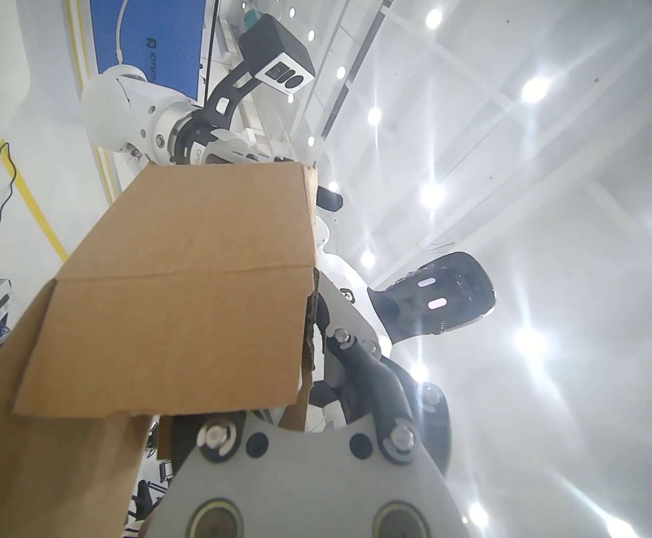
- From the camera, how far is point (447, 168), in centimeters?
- about 429.5 cm
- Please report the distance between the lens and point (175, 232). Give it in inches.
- about 3.0 in
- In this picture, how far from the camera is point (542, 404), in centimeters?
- about 326.8 cm
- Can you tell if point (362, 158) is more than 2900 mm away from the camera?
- yes
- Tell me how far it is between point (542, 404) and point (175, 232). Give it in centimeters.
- about 503.9 cm
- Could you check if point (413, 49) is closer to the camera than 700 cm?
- yes
